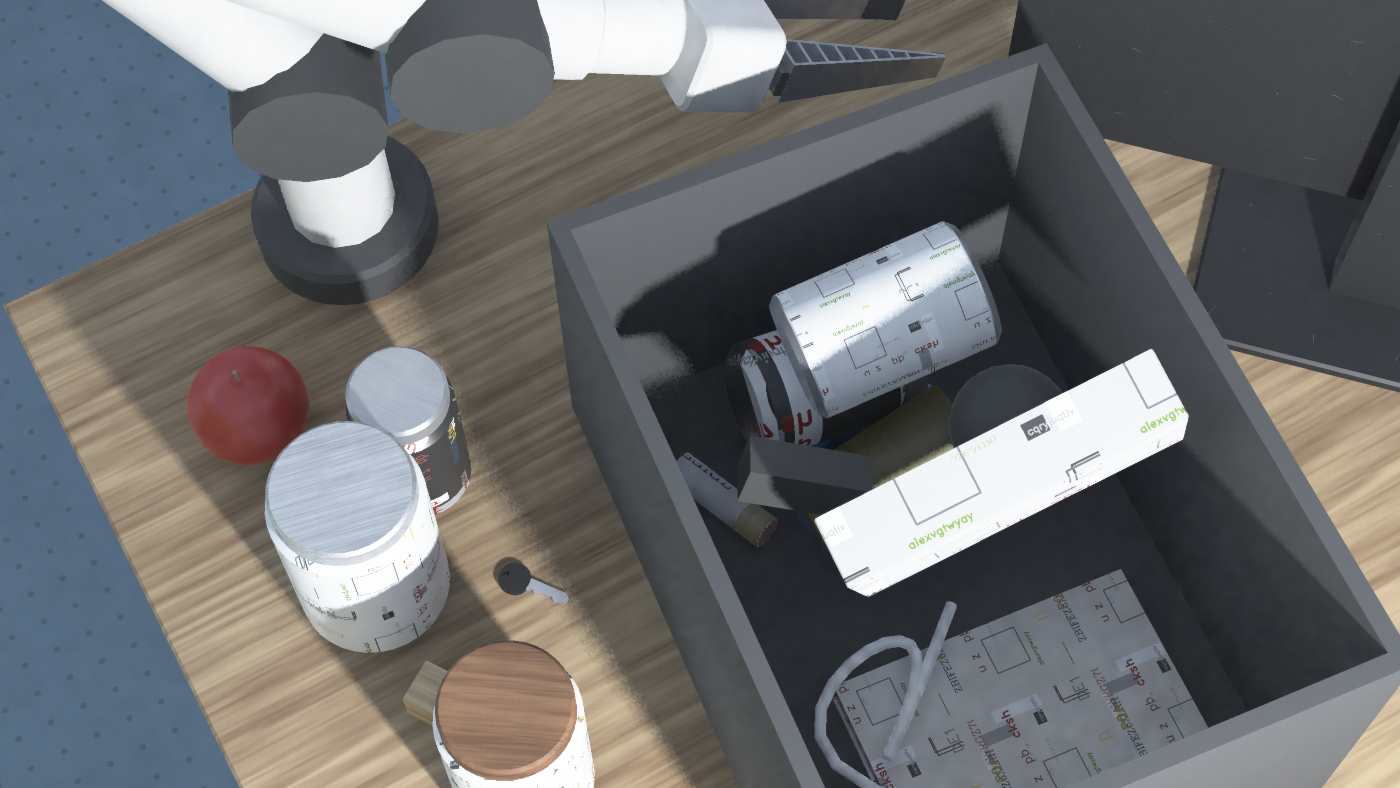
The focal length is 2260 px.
The camera sees the block at pixel (800, 476) at a depth of 1.19 m.
Along the camera's viewing axis, the jar at pixel (414, 416) is 1.28 m out.
The surface at (949, 170) appears at a camera distance of 1.33 m.
From the camera's viewpoint, the farther of the surface at (700, 395) and the box at pixel (1005, 475) is the surface at (700, 395).
The camera depth at the key at pixel (525, 582) is 1.36 m.
The camera is separated from the surface at (647, 375) by 1.40 m.
The surface at (1312, 295) lies at roughly 1.43 m from the camera.
In camera coordinates, the surface at (760, 537) has a depth of 1.35 m.
